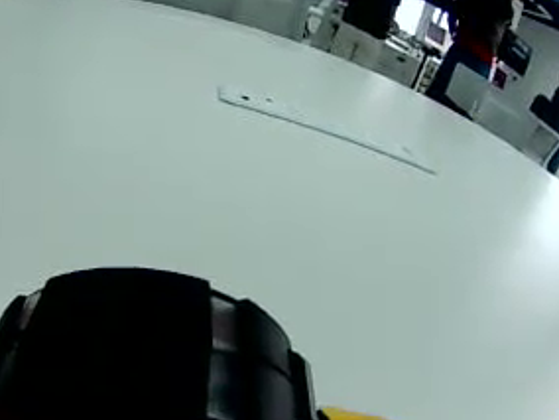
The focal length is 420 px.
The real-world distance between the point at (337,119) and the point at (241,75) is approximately 140 millimetres.
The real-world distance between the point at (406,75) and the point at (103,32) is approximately 3064 millimetres.
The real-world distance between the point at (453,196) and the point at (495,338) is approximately 243 millimetres.
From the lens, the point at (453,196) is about 492 millimetres away.
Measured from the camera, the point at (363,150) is 474 millimetres away.
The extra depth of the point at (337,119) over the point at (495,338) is 258 millimetres.
